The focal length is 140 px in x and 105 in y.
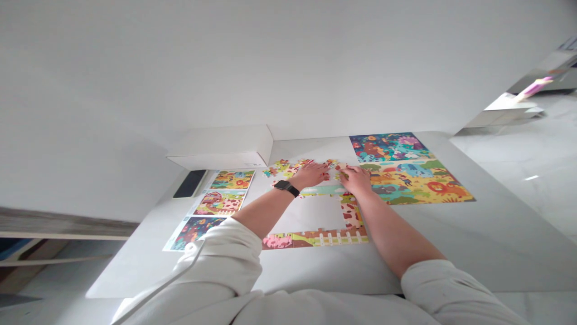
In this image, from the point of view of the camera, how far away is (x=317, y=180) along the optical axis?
1.561 ft

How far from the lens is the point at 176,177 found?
0.69 m

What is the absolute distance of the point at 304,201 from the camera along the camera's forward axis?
483 mm

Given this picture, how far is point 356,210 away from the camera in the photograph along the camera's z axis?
1.380 feet

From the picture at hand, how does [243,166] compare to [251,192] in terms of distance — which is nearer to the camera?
[251,192]

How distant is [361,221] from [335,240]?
0.11m

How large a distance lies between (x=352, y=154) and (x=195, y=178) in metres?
0.69

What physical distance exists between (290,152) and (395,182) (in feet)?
1.53

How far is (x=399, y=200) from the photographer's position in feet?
1.36

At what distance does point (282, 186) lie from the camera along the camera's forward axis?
401 millimetres

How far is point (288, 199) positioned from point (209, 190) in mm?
373

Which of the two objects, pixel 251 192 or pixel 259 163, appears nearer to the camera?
pixel 251 192

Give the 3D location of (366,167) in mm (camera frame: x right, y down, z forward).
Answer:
(321, 27, 542)

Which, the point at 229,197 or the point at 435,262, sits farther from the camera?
the point at 229,197

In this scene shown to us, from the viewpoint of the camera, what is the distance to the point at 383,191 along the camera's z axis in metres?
0.45

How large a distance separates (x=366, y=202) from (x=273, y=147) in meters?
0.53

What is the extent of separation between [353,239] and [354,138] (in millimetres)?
566

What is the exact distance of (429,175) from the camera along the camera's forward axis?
0.46 meters

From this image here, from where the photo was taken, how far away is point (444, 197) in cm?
39.6

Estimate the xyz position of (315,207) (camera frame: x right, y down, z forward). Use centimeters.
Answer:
(9.2, 19.8, 45.8)

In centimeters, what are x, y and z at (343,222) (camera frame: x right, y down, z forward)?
(16.6, 24.2, 40.4)
